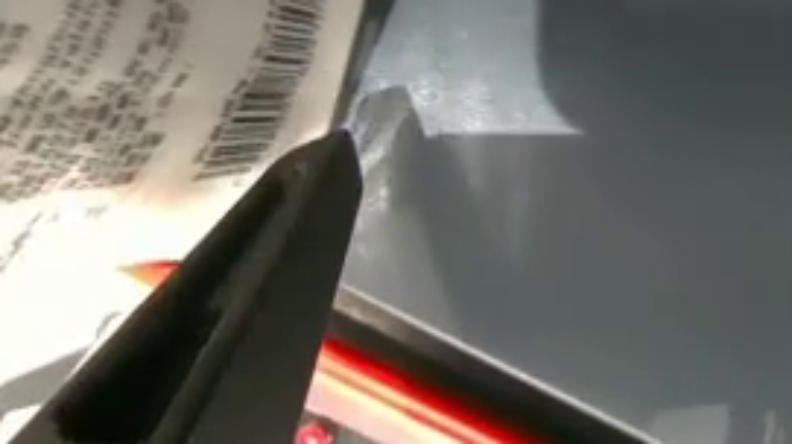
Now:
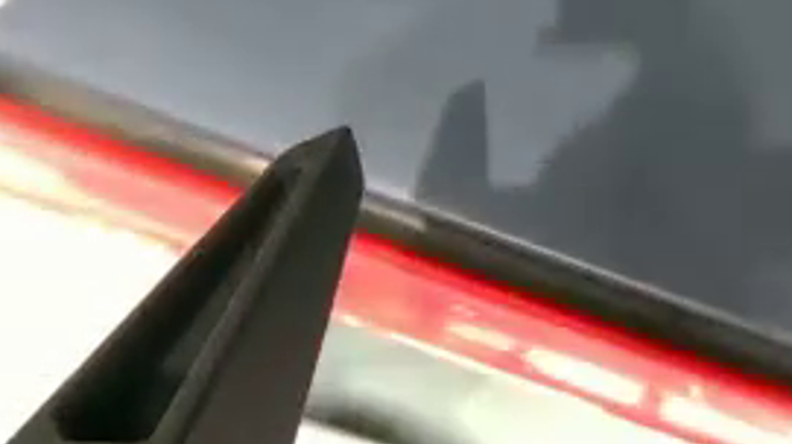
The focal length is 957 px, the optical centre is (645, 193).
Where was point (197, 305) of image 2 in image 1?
on the gripper
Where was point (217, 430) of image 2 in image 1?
on the gripper
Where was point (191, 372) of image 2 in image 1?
on the gripper
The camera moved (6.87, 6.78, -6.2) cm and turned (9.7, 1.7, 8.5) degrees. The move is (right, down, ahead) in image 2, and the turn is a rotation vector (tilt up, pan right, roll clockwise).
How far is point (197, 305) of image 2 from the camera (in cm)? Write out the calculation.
Same point in image 1: it moves with the camera, so can't triangulate
Depth ≈ 9.1 cm
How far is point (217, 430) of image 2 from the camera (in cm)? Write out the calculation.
Same point in image 1: it moves with the camera, so can't triangulate
Depth ≈ 8.3 cm
